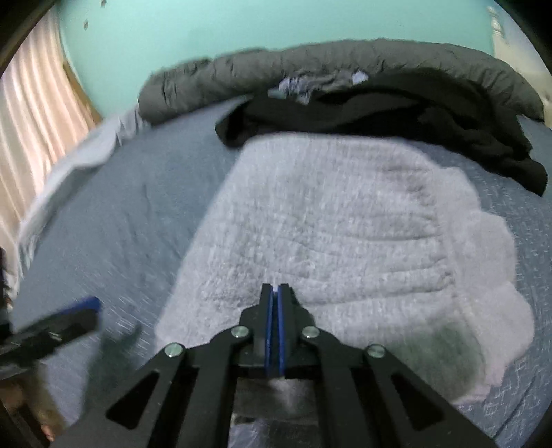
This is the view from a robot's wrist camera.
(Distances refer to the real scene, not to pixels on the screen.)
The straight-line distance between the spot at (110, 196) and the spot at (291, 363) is 21 inches.
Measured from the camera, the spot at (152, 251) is 9 inches away.
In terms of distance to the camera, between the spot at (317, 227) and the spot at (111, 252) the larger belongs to the spot at (111, 252).
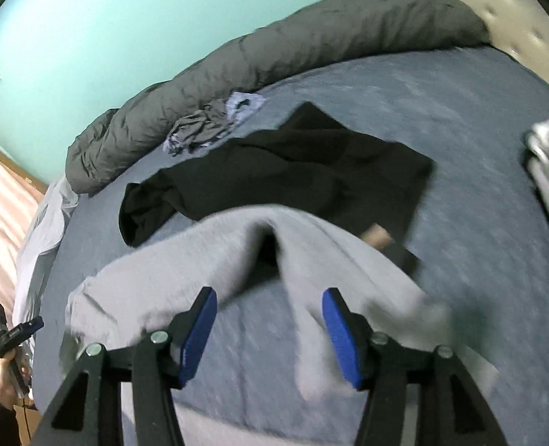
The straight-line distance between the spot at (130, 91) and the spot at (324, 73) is 36 inches.
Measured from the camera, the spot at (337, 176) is 12 inches away.
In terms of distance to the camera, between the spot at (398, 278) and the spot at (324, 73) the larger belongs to the spot at (324, 73).
